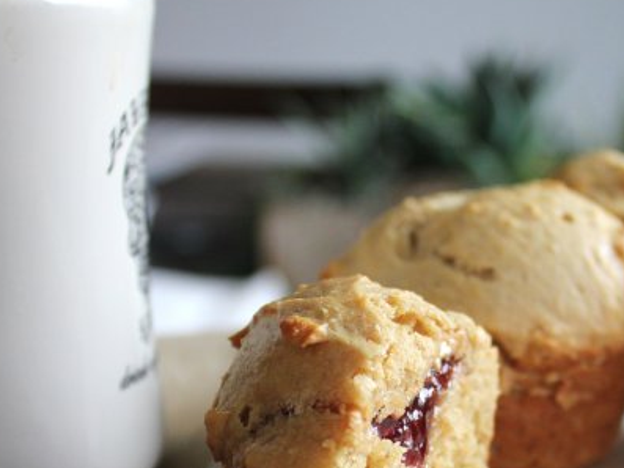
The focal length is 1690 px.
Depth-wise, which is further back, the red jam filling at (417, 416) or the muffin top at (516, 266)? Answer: muffin top
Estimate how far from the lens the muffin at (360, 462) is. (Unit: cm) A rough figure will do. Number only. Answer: 28
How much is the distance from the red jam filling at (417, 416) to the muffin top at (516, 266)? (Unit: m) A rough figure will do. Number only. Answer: 0.06
